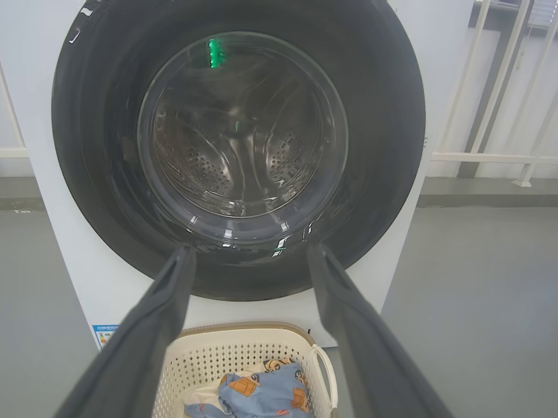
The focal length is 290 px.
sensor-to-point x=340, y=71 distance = 35.2 centimetres
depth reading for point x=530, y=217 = 133.4 centimetres
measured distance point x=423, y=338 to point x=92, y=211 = 73.9 centimetres
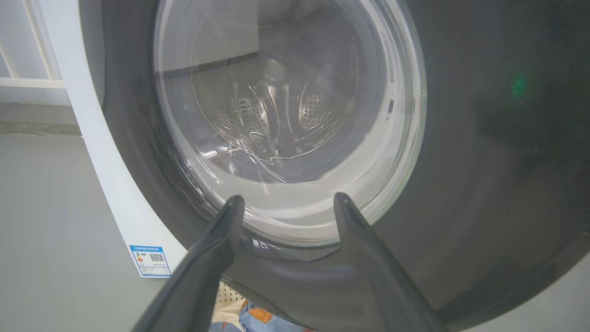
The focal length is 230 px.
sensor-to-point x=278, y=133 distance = 40.6 centimetres
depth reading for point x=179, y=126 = 34.0 centimetres
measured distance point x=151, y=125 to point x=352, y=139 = 30.5 centimetres
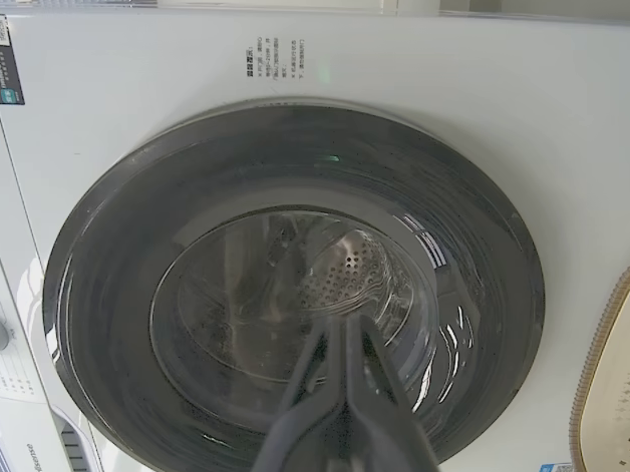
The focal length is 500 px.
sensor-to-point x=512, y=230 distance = 41.5 centimetres
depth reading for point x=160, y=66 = 38.1 centimetres
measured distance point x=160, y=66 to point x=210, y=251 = 17.0 centimetres
